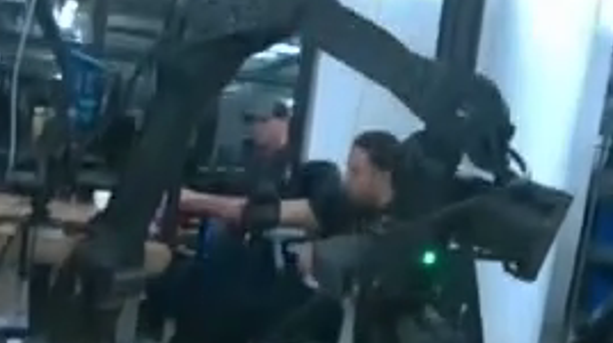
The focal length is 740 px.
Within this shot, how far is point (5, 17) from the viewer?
160.69 inches

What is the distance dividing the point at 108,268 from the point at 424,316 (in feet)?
1.023

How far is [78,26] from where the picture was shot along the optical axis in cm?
419.0

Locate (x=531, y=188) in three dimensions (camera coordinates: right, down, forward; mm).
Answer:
(179, 15, 599)

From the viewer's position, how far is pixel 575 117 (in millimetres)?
4204

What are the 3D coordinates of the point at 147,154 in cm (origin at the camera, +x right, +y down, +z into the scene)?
(-15.2, -1.5, 71.2)

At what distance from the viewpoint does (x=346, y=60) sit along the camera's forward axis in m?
0.645

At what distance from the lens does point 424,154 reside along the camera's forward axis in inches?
24.40

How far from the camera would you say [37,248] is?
1896mm

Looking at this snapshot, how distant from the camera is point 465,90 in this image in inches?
23.85

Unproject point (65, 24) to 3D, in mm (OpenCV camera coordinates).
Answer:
(-1339, -807, 4181)

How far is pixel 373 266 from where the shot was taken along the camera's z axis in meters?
0.626

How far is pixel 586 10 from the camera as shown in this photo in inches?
166.36
